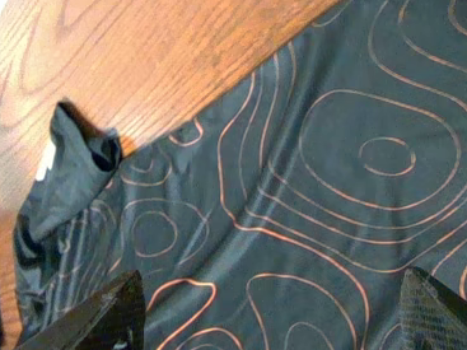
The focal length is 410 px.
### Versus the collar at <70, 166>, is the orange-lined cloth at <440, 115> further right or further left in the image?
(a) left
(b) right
(b)

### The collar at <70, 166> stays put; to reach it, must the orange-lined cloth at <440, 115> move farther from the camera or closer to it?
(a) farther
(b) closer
(a)

